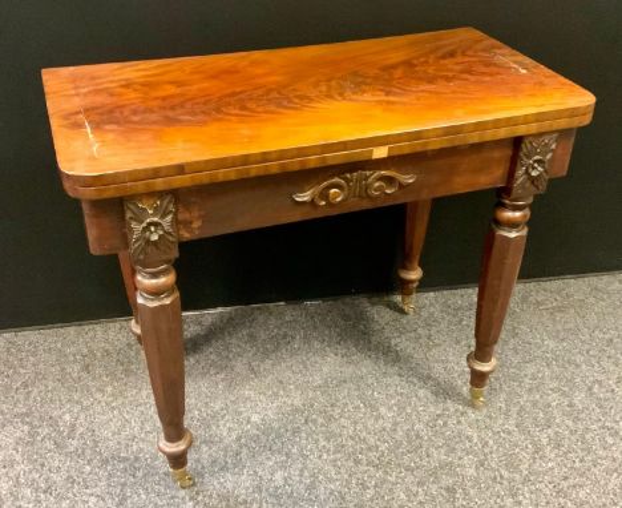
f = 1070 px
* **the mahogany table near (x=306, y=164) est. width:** 0.89 m.
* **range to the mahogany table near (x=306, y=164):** 1.72 m.
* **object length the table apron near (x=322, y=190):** 0.83 m.
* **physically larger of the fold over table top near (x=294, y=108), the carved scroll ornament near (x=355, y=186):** The fold over table top.
